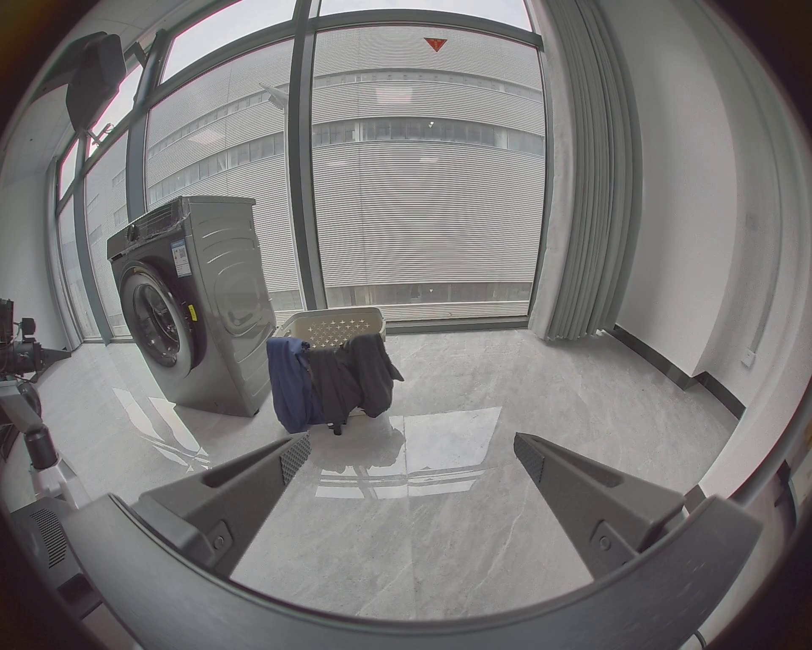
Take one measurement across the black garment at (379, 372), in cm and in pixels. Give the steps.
Actual size ~ 12.6 cm
Edges: (357, 379), (395, 367)
Apparent size = sqrt((395 - 357)**2 + (379 - 367)**2) = 40 px
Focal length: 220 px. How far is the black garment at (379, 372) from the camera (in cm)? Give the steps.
Depth = focal length * actual size / apparent size = 220 * 12.6 / 40 = 69.3 cm
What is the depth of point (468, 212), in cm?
119.5
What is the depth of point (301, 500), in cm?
49.0
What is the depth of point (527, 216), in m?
1.212
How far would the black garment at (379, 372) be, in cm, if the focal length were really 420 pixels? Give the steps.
Depth = focal length * actual size / apparent size = 420 * 12.6 / 40 = 132.3 cm
